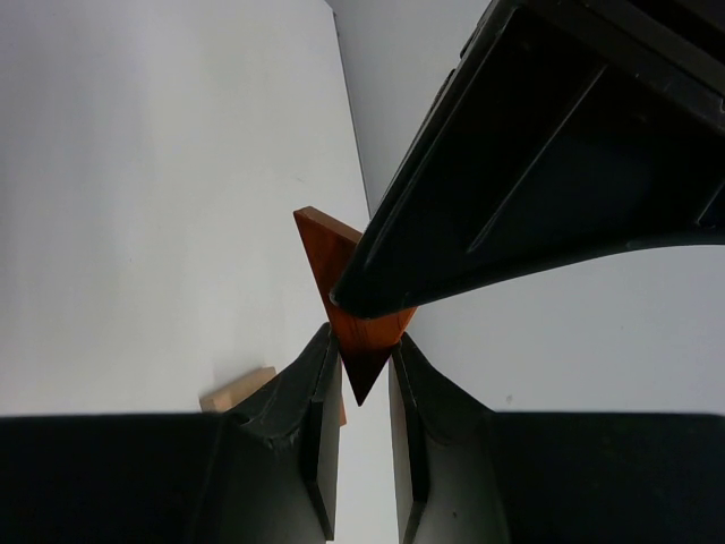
Which of the point at <32, 343> and the point at <583, 257> is at the greater distance from the camera?

point at <32, 343>

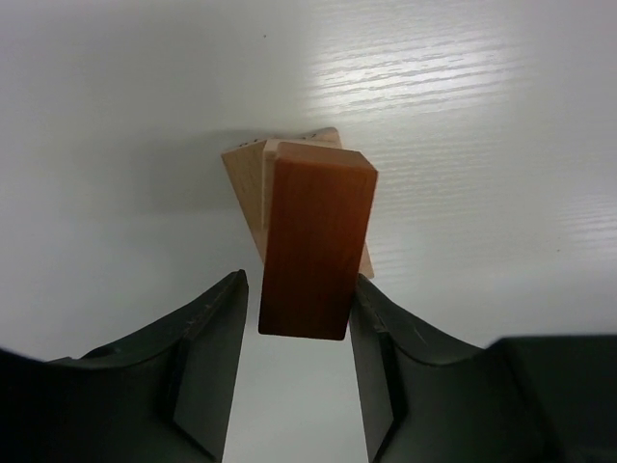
Which of the point at <279, 45> and the point at <454, 304> is at the greater distance from the camera?

point at <454, 304>

